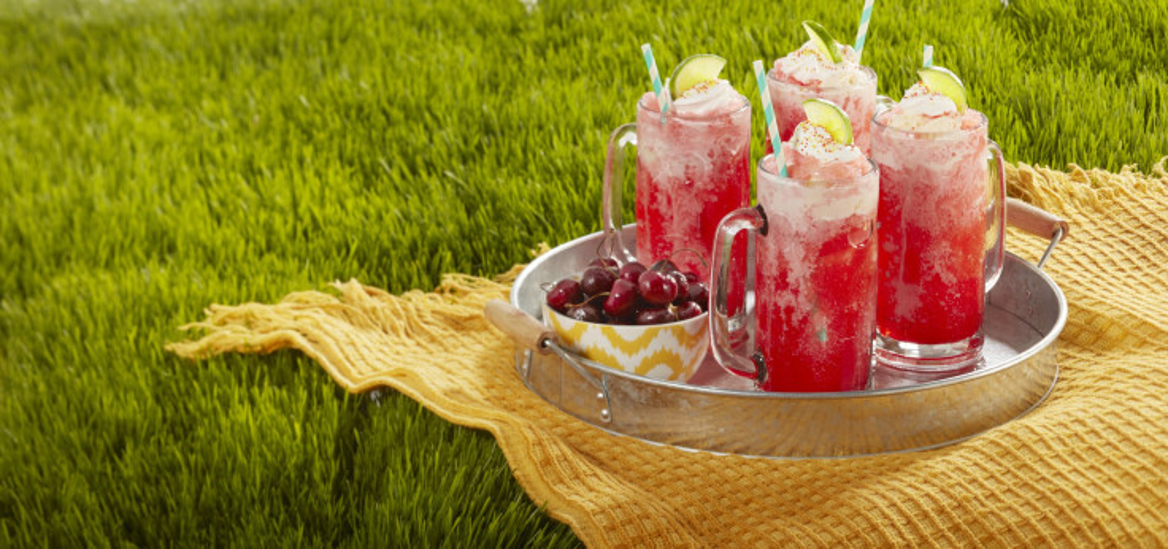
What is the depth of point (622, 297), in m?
1.79
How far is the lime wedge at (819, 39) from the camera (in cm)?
182.5
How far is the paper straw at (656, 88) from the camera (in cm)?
181.8
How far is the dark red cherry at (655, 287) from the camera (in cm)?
178.6
